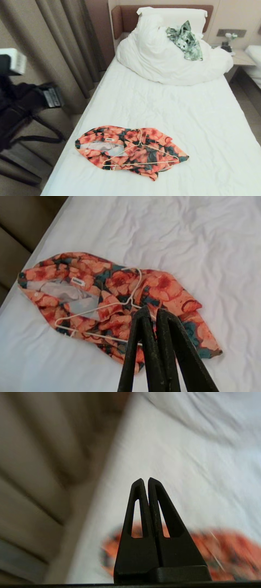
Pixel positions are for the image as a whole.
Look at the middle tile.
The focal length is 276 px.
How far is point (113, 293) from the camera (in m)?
0.805
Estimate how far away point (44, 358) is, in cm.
82.7
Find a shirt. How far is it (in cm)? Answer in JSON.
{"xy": [115, 301], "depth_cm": 78.9}
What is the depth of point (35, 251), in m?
0.968
